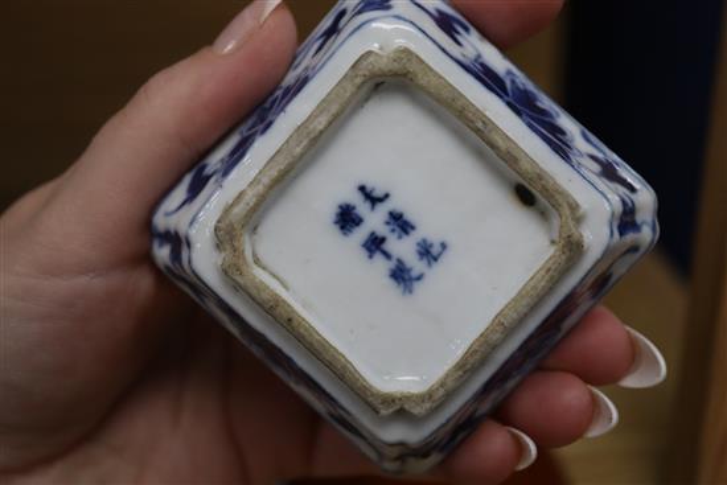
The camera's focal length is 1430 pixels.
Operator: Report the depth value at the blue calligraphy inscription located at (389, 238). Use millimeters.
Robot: 258 mm from the camera.
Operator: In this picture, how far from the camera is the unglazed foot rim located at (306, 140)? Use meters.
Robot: It's 0.253 m away.
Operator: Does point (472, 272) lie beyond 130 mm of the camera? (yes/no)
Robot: Yes.
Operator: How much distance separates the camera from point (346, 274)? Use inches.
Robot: I'd estimate 10.2 in.
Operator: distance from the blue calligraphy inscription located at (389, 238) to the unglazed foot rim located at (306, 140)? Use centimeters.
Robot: Close to 2.3 cm.
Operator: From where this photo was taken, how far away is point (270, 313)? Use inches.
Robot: Point (270, 313) sits about 10.1 in away.
